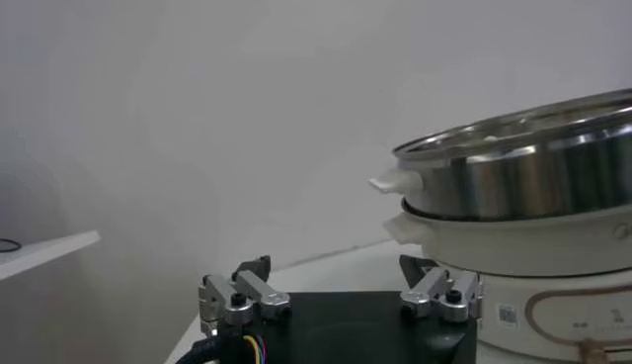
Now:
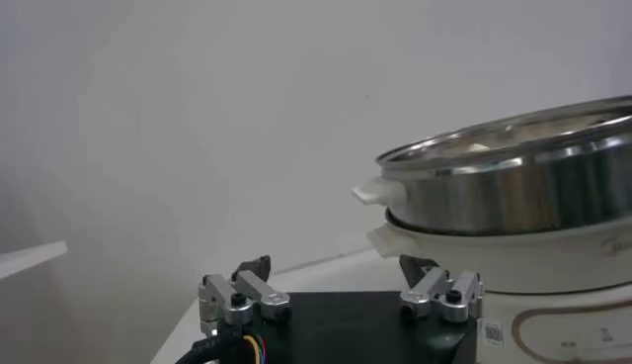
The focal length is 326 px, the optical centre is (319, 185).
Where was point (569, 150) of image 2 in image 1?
[581, 138]
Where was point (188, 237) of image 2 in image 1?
[207, 230]
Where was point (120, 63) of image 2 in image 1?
[144, 62]
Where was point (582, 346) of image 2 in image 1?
[594, 327]
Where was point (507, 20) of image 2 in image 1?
[521, 13]
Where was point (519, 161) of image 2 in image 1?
[532, 149]
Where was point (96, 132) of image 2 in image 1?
[121, 128]
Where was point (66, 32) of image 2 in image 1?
[93, 33]
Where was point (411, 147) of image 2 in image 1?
[426, 140]
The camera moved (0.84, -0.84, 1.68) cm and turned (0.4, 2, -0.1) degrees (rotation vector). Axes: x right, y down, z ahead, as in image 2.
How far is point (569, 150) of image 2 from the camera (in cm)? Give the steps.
In image 1: (581, 138)
Lens distortion: small
With the camera's turn undone = (581, 138) rotated by (-0.4, -2, 0.1) degrees = (563, 142)
Shift in y = 142 - 150 = -8 px, too small to triangulate
Depth ≈ 23.2 cm
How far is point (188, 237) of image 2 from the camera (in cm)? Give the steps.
In image 1: (207, 230)
Lens distortion: small
With the camera's turn undone = (207, 230) rotated by (-0.4, -2, 0.1) degrees = (194, 233)
Shift in x = 194 - 188 = 6 px, too small to triangulate
Depth ≈ 69.3 cm
